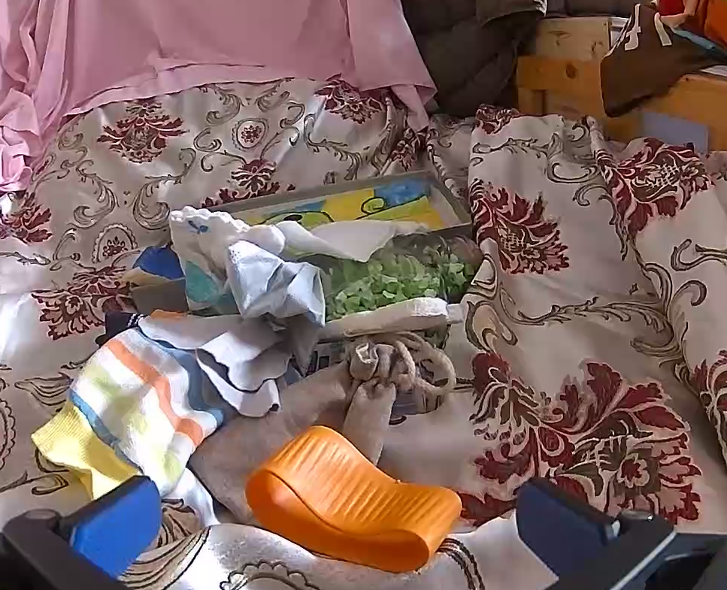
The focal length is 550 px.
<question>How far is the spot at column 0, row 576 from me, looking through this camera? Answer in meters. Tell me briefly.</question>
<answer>Roughly 0.068 m.</answer>
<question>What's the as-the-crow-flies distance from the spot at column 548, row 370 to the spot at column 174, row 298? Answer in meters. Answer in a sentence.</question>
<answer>The distance is about 0.359 m.</answer>
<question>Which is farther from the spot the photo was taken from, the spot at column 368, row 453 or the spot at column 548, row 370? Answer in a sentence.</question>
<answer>The spot at column 548, row 370 is the more distant one.</answer>
